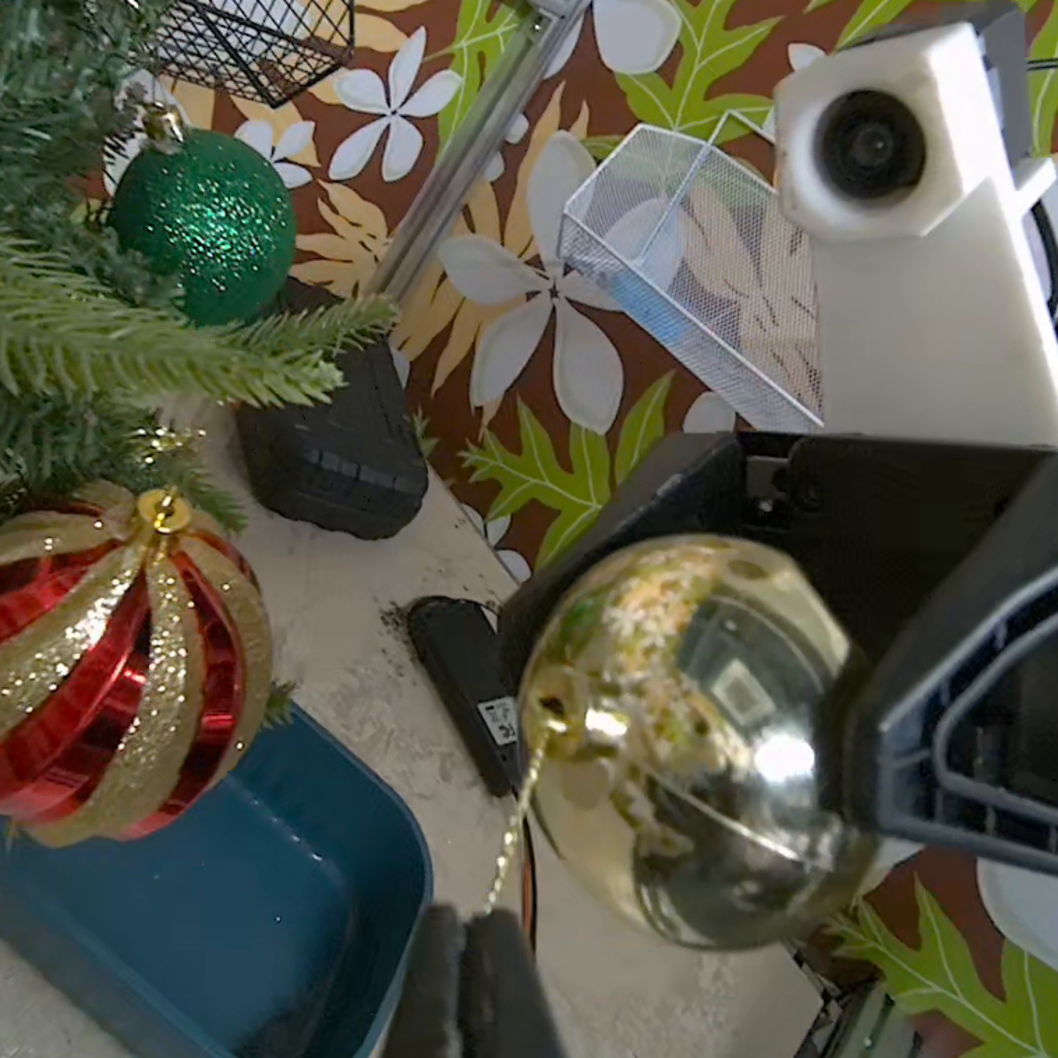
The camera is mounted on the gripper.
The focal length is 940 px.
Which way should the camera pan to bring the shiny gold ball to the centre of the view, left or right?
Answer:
right
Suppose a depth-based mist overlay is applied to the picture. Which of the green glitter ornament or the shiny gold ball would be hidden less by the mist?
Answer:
the shiny gold ball
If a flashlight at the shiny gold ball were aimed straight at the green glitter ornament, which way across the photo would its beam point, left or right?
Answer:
left
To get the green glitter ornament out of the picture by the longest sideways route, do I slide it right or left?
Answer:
right
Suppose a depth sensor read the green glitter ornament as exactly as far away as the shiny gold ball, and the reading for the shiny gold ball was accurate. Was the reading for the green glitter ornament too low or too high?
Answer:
too low
